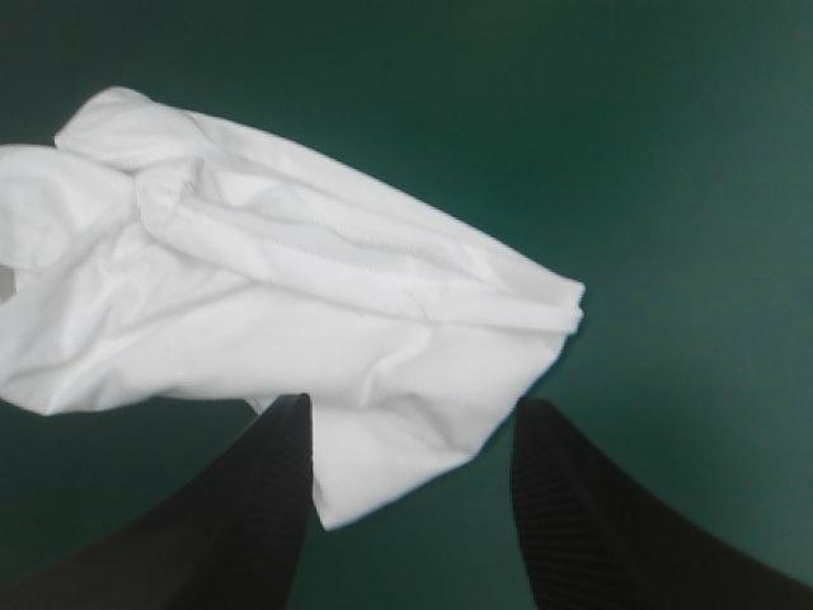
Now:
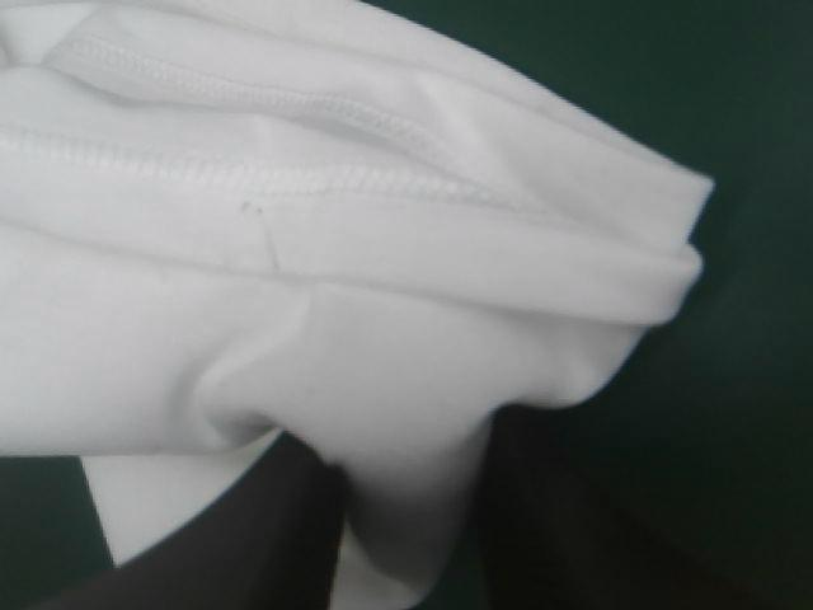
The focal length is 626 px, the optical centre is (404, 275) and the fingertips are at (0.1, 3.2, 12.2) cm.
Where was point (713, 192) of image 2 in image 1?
[585, 289]
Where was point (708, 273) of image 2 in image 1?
[587, 315]
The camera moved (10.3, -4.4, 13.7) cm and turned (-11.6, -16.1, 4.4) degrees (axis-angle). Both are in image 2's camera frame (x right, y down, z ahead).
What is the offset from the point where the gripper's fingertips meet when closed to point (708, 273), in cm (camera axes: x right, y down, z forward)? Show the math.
Same point in image 1: (587, 315)
Lens distortion: small
Without the rotation = (587, 315) rotated by (11.6, 16.1, -4.4) degrees = (803, 160)
Parallax in y = 160 - 273 = -113 px
Pixels from centre = 160 - 275 = -115 px
Depth = (focal length * move down - pixels from centre * move ahead) / parallax = (626 * (-4.4) - (-115) * 13.7) / (-113) = (-2754.4 - (-1575.5)) / (-113) = -1178.9 / (-113) = 10.4 cm
Right of the camera = (x - centre x) * depth / focal length = (708 - 404) * 10.4 / 626 = 5.1 cm
Down from the camera = (y - centre y) * depth / focal length = (273 - 275) * 10.4 / 626 = 0.0 cm
Offset = (right, down, depth) - fingertips = (5.1, 0.0, 10.4) - (0.1, 3.2, 12.2) = (5.0, -3.2, -1.8) cm
Between the fingers? no
